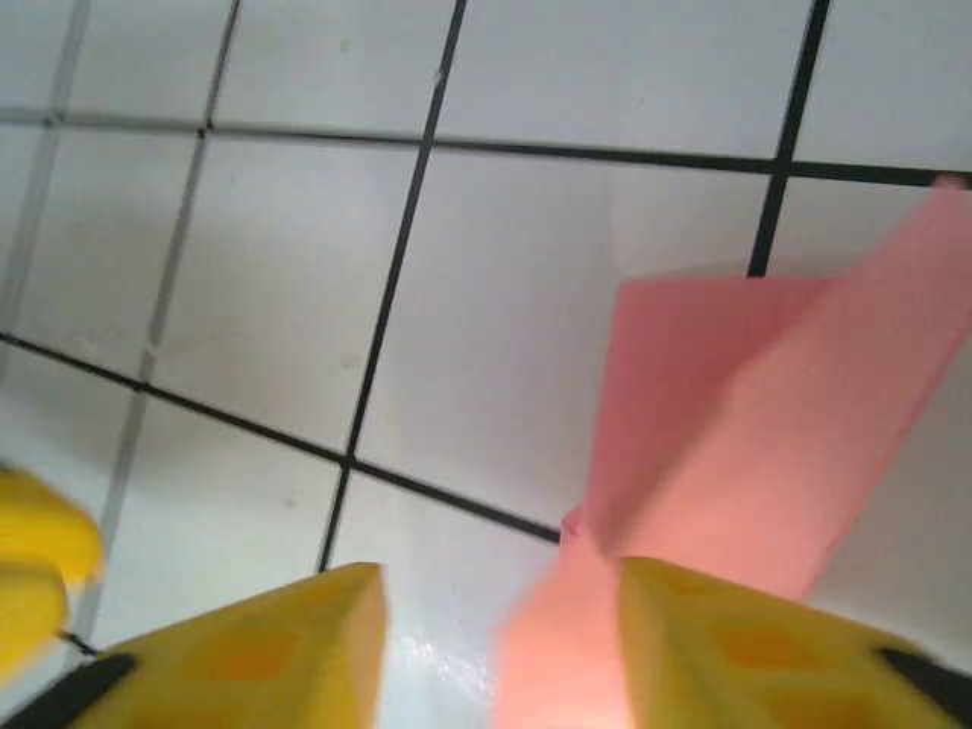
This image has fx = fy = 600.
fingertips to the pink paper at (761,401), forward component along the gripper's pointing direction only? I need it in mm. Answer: Counting only the direction the gripper points, the pink paper at (761,401) is ahead of the jaw tips by 53 mm.
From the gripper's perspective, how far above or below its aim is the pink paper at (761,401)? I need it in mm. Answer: In the eye-in-hand camera, the up/down gap between the gripper's aim and the pink paper at (761,401) is 4 mm up.
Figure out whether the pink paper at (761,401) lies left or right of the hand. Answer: Compared with the jaws, the pink paper at (761,401) is off to the right.
